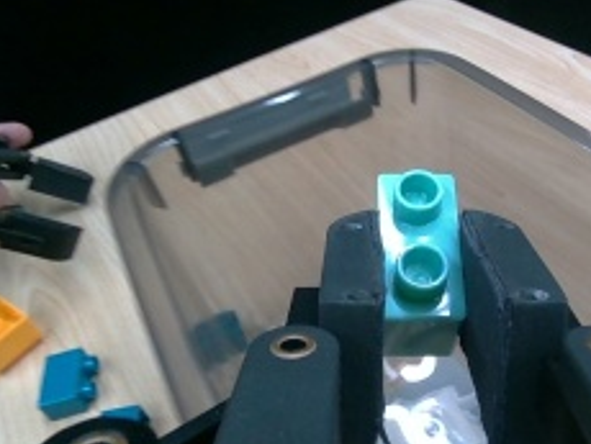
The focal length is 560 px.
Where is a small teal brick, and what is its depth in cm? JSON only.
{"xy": [68, 399], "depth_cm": 27.8}
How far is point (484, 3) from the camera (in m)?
1.526
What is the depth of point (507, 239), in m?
0.095
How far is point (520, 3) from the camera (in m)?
1.463
